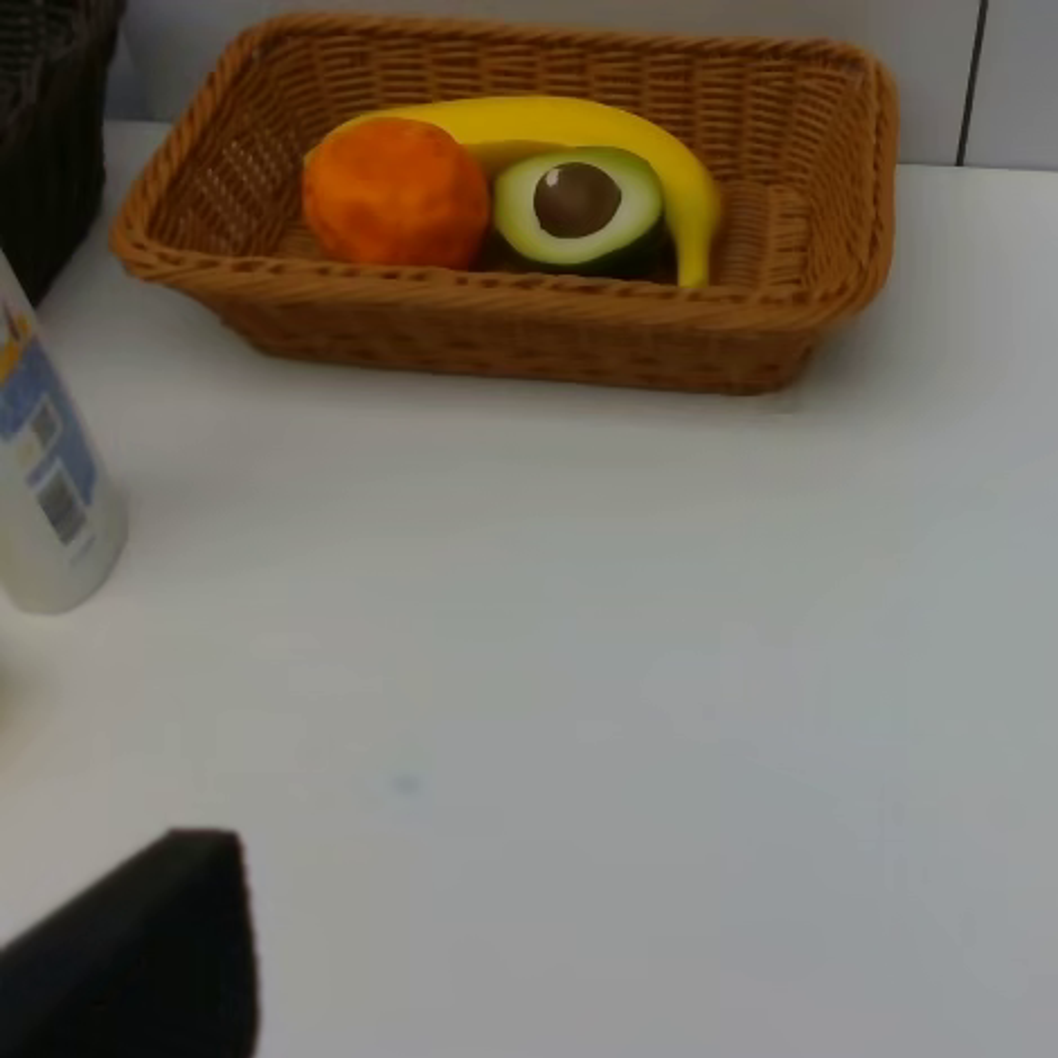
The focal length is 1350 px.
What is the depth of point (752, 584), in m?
0.493
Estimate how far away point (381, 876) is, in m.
0.413
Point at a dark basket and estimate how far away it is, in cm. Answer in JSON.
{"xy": [57, 43], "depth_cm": 55.5}
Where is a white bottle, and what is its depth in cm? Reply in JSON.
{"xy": [61, 512], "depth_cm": 46.2}
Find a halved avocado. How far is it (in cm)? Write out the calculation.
Pixel: (581, 208)
Edge pixels: (494, 211), (662, 211)
Apparent span = 662 - 494 = 168 px
True span: about 7.3 cm
Distance from the camera = focal length * true span / apparent span = 1350 * 7.3 / 168 = 58.7 cm
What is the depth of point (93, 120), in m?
0.610
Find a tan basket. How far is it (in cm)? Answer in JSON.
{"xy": [788, 122], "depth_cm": 63.4}
